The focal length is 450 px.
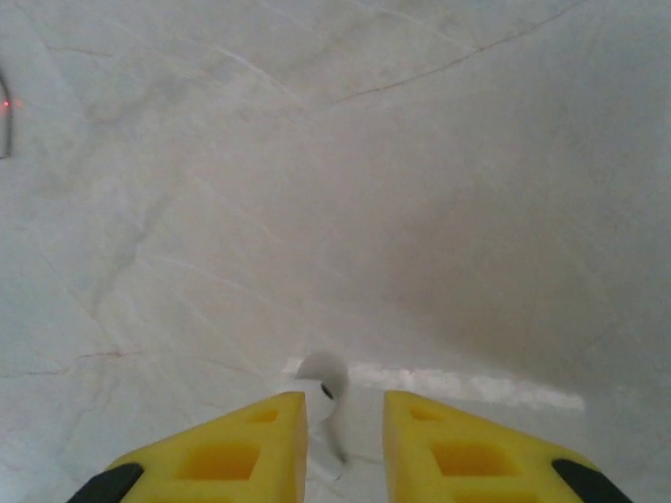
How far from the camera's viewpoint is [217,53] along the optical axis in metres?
0.11

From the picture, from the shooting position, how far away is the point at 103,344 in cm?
16.4

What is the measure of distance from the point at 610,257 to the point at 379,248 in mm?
47

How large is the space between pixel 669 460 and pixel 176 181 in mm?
134

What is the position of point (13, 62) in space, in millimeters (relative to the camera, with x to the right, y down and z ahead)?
(-101, -60, 140)

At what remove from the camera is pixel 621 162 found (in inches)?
3.17

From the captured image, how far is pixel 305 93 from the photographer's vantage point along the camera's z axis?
0.335 feet

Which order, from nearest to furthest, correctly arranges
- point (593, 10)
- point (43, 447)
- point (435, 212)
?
point (593, 10) → point (435, 212) → point (43, 447)

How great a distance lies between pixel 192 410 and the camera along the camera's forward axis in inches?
6.05

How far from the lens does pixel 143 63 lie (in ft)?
0.39

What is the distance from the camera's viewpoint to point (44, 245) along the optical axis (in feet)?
0.53

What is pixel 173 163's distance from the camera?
0.409ft

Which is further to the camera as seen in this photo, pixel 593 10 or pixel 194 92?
pixel 194 92

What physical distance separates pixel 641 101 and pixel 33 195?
17.7 centimetres

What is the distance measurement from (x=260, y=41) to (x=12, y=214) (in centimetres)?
12.4

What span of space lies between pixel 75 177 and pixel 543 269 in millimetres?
139

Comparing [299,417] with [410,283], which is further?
[410,283]

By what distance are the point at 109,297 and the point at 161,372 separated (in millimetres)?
31

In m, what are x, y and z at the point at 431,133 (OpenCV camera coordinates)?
(0.020, -0.025, 0.093)

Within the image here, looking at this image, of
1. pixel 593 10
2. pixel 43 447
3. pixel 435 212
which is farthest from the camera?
pixel 43 447

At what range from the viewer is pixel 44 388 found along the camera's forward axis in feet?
0.63

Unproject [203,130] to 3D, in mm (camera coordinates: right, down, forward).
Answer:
(-34, -32, 117)

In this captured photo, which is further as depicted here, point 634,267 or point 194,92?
point 194,92
